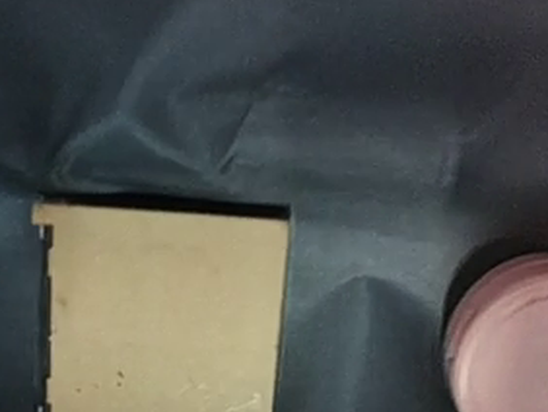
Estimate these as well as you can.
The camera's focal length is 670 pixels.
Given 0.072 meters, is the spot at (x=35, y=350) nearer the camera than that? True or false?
false

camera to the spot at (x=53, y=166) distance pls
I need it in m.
0.156

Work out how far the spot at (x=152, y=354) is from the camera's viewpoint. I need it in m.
0.166

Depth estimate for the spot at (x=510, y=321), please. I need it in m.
0.160

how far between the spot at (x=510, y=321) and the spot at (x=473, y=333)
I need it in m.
0.010

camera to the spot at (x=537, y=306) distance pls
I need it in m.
0.159

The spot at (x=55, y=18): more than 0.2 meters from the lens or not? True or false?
false

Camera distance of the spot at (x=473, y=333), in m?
0.162

